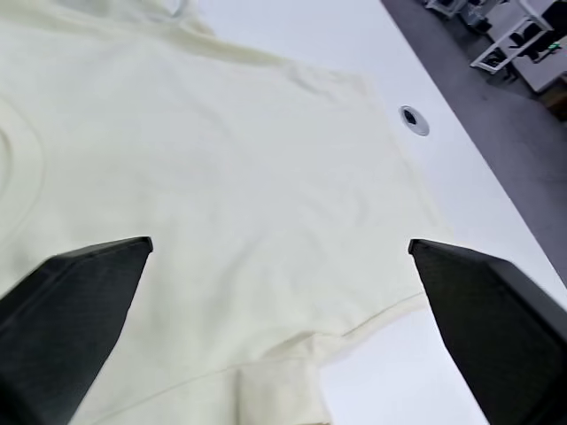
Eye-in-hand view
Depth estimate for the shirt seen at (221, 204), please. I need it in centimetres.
21 cm
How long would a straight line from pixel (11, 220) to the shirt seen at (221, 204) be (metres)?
0.12 m
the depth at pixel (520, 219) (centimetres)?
43 cm
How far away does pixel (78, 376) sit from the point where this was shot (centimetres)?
6 cm
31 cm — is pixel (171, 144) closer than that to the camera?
yep
